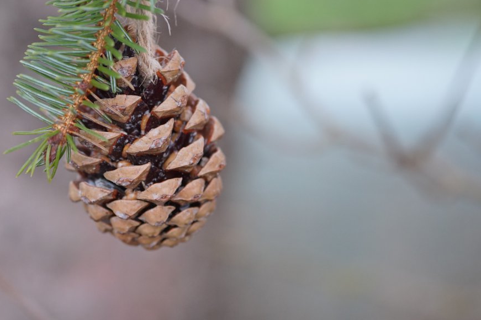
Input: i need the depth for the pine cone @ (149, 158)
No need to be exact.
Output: It's about 9 inches away.
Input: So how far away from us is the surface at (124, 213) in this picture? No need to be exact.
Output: Maybe 9 inches.
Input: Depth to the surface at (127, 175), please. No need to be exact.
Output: It's 9 inches away.
